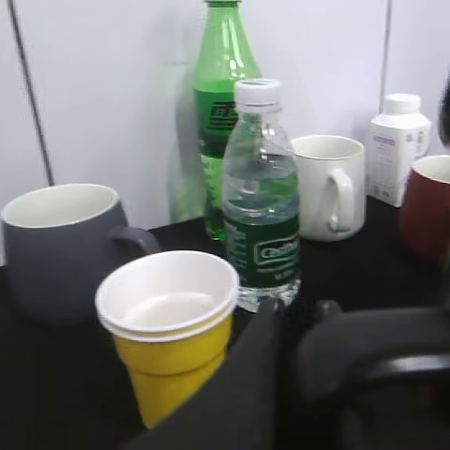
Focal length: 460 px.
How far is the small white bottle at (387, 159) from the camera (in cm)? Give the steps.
Actual size ≈ 13.0 cm
Opposite edges: (371, 195), (418, 96)
Size in pixels = √((418 - 371)² + (195 - 96)²) = 110 px
Distance from the camera = focal length · actual size / size in pixels = 460 · 13.0 / 110 = 54.4 cm
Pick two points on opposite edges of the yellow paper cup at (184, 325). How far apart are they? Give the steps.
Actual size ≈ 6.2 cm
Opposite edges: (118, 354), (235, 304)
Size in pixels = √((235 - 118)² + (354 - 304)²) = 127 px
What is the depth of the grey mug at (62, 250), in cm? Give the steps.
Actual size ≈ 9.9 cm
Opposite edges: (13, 292), (120, 201)
Size in pixels = √((120 - 13)² + (292 - 201)²) = 140 px
Distance from the camera = focal length · actual size / size in pixels = 460 · 9.9 / 140 = 32.5 cm
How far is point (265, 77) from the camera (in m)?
0.505
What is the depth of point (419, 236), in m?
0.422
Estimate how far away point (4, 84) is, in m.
0.376
